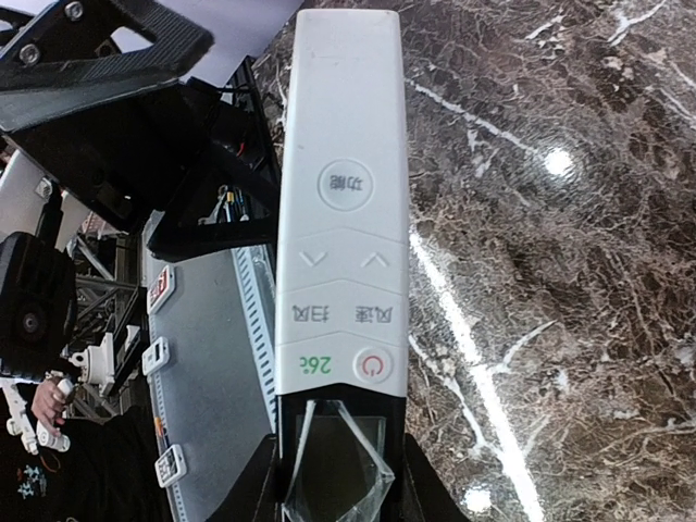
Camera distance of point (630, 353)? Depth: 0.169 metres.
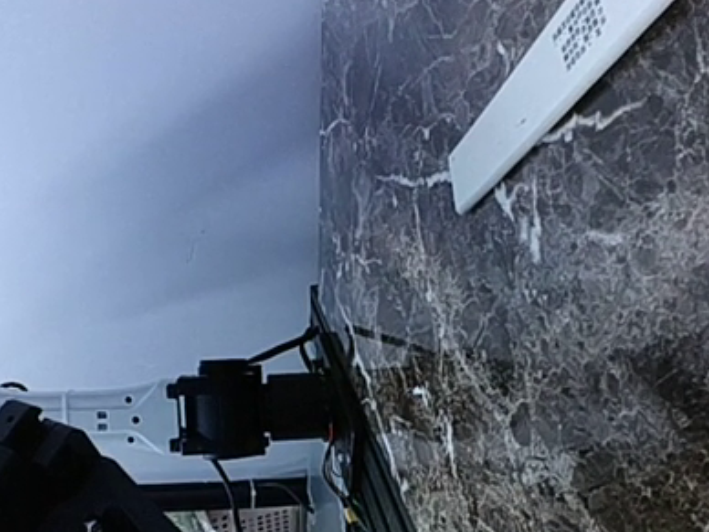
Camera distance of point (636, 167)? Depth: 0.147 metres.
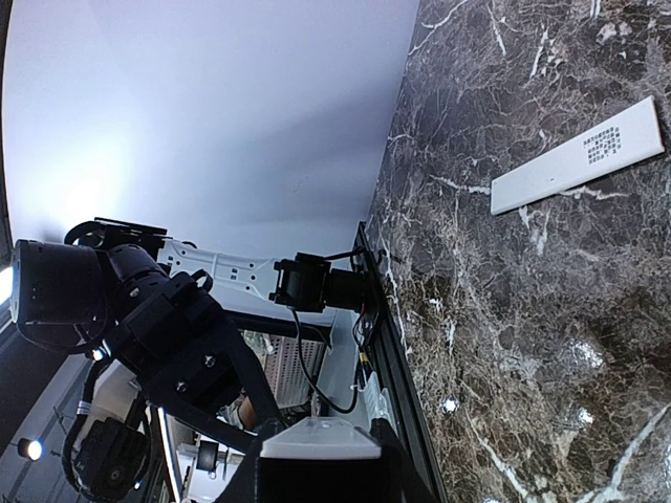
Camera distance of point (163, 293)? Depth: 0.180 metres.
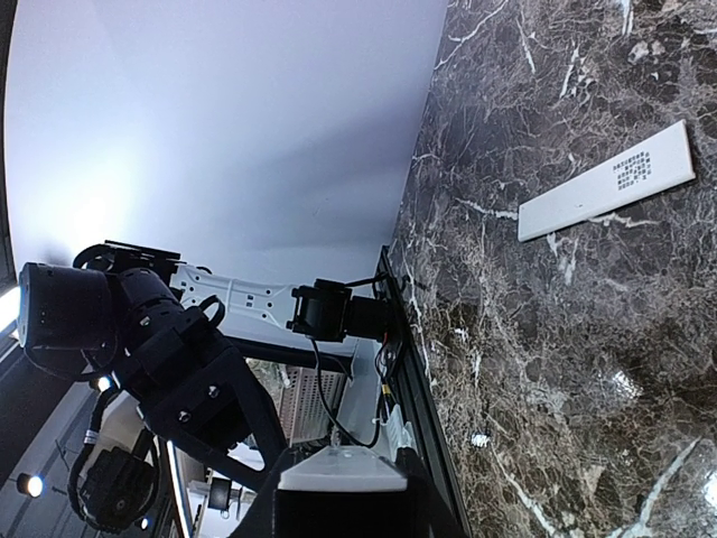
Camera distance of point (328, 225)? Depth: 0.740 metres.
